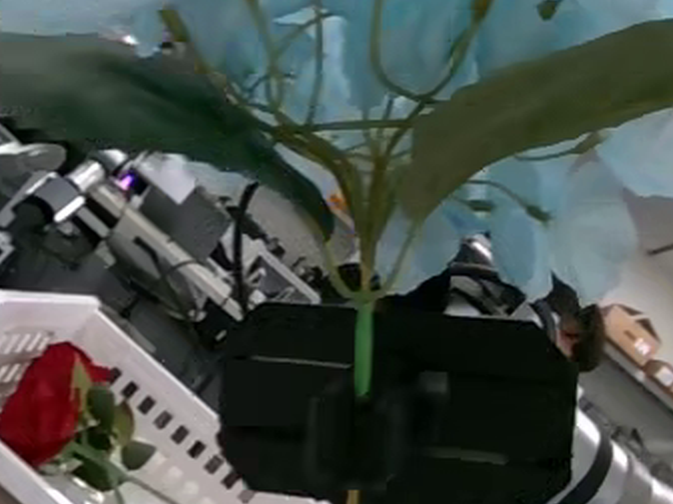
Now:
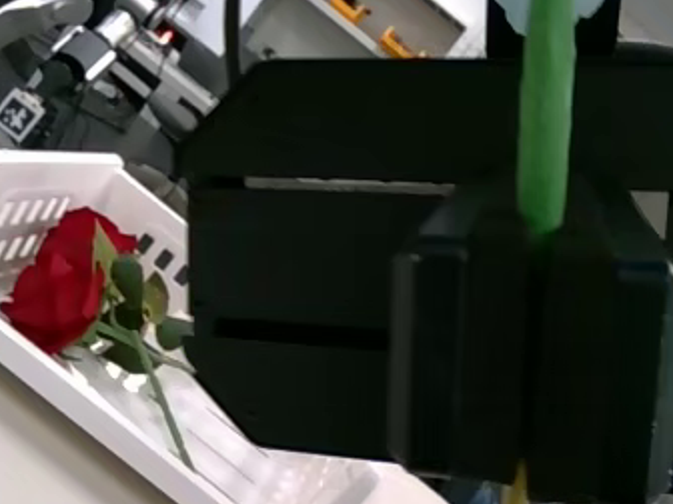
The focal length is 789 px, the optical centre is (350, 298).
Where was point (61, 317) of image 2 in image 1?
[42, 436]
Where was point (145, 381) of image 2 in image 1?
[110, 495]
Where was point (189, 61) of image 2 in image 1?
[150, 205]
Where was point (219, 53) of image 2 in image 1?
[179, 200]
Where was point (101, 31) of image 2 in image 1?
[72, 178]
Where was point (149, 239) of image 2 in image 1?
[118, 371]
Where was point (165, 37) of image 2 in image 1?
[126, 181]
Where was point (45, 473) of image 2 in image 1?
out of view
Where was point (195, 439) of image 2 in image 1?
out of view
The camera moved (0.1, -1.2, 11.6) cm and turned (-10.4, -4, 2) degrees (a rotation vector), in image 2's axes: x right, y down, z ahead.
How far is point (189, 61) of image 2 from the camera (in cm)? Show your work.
Same point in image 1: (150, 205)
Lens distortion: small
Without the rotation = (150, 205) rotated by (10.4, 4, -2) degrees = (196, 64)
Shift in x = 196 − 189 = 7 px, too small to triangulate
Estimated depth ≈ 295.2 cm
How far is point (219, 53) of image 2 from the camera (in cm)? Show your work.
Same point in image 1: (179, 200)
Lens distortion: small
Without the rotation = (179, 200) rotated by (10.4, 4, -2) degrees = (225, 57)
Shift in x = 225 − 219 = 6 px, too small to triangulate
Estimated depth ≈ 279.4 cm
